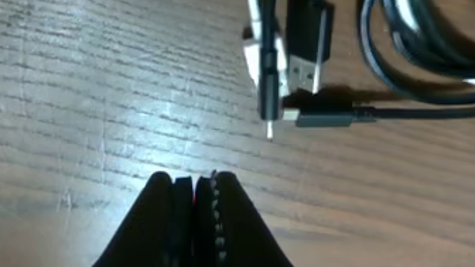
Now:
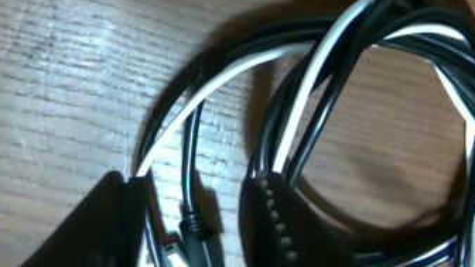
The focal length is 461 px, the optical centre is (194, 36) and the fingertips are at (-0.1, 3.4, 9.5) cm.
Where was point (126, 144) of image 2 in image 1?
[103, 109]
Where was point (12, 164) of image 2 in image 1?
out of view
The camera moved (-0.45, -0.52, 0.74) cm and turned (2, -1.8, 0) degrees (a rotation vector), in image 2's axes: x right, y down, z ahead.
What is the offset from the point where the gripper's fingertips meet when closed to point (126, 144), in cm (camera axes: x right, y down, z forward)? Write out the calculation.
In image 1: (103, 109)
Lens distortion: small
Without the rotation = (103, 109) rotated by (-2, 1.8, 0) degrees = (117, 125)
Parallax in y = 125 - 144 = -19 px
Pixels from centre = 125 - 36 = 89 px
Depth = (focal length × move down - pixels from centre × move ahead) / parallax = (461 × (-0.52) - 89 × 0.74) / (-19) = (-239.72 - 65.86) / (-19) = -305.58 / (-19) = 16.1 cm
Right of the camera = (x - centre x) × depth / focal length = (126 - 194) × 16.1 / 461 = -2.4 cm
Down from the camera = (y - centre y) × depth / focal length = (144 - 36) × 16.1 / 461 = 3.8 cm
Offset = (right, down, depth) - fingertips = (-2.4, 3.8, 16.1) - (-0.1, 3.4, 9.5) = (-2.3, 0.4, 6.6) cm
Between the fingers? no
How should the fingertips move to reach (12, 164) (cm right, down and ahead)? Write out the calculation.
In image 1: out of view, so can't triangulate
Estimated depth ≈ 16.7 cm
Right of the camera = (x - centre x) × depth / focal length = (12 - 194) × 16.7 / 461 = -6.6 cm
Down from the camera = (y - centre y) × depth / focal length = (164 - 36) × 16.7 / 461 = 4.6 cm
Offset = (right, down, depth) - fingertips = (-6.6, 4.6, 16.7) - (-0.1, 3.4, 9.5) = (-6.5, 1.2, 7.2) cm
Between the fingers? no
